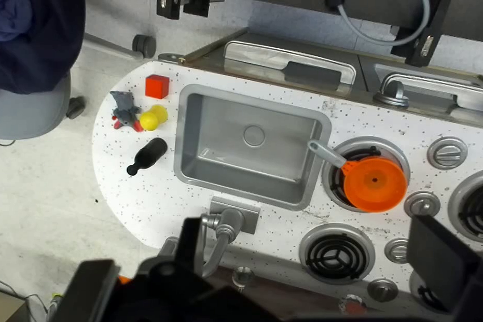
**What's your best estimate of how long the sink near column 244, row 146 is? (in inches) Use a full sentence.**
The overall length of the sink near column 244, row 146 works out to 9.9 inches.

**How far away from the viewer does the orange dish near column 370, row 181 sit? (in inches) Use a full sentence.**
As far as I can tell, the orange dish near column 370, row 181 is 23.3 inches from the camera.

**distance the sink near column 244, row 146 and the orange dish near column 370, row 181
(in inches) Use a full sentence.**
The estimated distance from the orange dish near column 370, row 181 to the sink near column 244, row 146 is 9.5 inches.

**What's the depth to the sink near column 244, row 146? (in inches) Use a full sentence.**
The sink near column 244, row 146 has a depth from the camera of 28.1 inches.

